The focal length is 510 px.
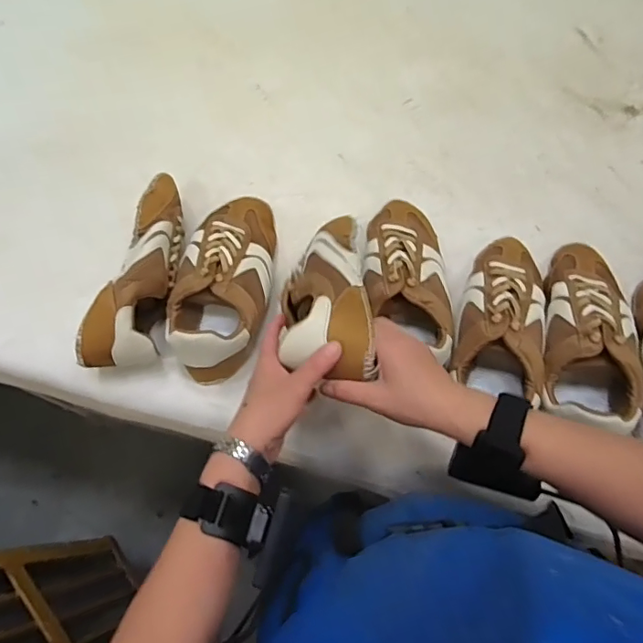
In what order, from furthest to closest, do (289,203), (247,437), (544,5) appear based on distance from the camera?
(544,5), (289,203), (247,437)

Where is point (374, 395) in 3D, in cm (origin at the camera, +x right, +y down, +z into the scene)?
(4.4, 5.9, 42.8)

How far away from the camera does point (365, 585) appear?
0.969ft

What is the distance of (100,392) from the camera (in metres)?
0.60

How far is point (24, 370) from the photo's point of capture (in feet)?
2.03

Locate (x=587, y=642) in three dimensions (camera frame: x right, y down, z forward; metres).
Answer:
(0.096, 0.114, 0.193)

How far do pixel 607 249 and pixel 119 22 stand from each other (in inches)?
33.06

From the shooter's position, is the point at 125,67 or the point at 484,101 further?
the point at 125,67

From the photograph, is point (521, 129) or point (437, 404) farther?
point (521, 129)

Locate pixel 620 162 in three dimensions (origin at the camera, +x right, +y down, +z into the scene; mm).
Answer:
(393, -211, 663)

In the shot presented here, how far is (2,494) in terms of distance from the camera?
1.32 metres

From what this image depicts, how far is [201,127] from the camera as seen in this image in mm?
734

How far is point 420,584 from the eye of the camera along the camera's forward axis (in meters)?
0.28

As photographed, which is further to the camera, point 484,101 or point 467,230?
point 484,101

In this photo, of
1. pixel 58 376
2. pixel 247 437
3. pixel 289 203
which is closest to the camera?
pixel 247 437

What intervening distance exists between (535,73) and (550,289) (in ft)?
1.21

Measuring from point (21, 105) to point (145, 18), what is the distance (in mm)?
252

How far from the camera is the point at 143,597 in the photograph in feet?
1.16

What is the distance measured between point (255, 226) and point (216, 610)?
0.41 m

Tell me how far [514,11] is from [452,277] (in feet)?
1.54

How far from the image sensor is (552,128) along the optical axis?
68.7 centimetres

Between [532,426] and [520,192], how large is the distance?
0.39 metres

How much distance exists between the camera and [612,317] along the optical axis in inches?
20.71
